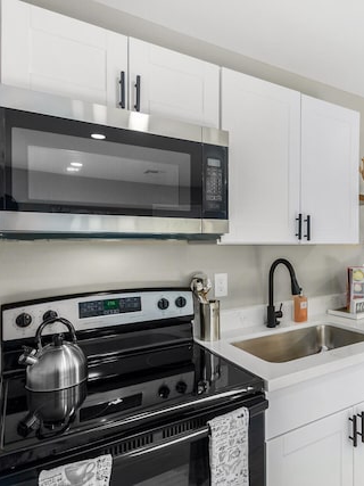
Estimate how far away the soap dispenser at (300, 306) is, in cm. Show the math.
Endpoints: (300, 293), (300, 323)
True size ≈ 16.4 cm
Apparent size = 323 - 293 = 30 px
Focal length ≈ 360 px
Depth = focal length × true size / apparent size = 360 × 16.4 / 30 = 196.8 cm
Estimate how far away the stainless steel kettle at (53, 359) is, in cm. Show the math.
Endpoints: (52, 317), (52, 391)
True size ≈ 23.6 cm
Apparent size = 391 - 317 = 74 px
Depth = focal length × true size / apparent size = 360 × 23.6 / 74 = 114.8 cm
